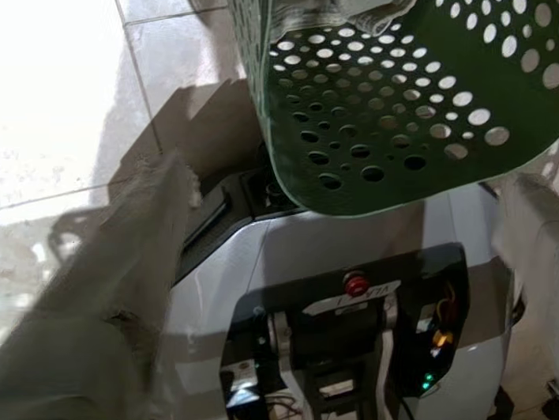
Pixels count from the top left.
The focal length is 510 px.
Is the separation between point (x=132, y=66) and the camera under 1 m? yes
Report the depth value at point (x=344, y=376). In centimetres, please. I'd estimate 74.7 cm.
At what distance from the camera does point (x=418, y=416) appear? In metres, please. About 0.805 m.
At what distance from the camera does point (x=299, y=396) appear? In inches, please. 28.4 in, roughly.
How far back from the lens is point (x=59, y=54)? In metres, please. 0.578 m, roughly.
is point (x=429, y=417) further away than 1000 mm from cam no
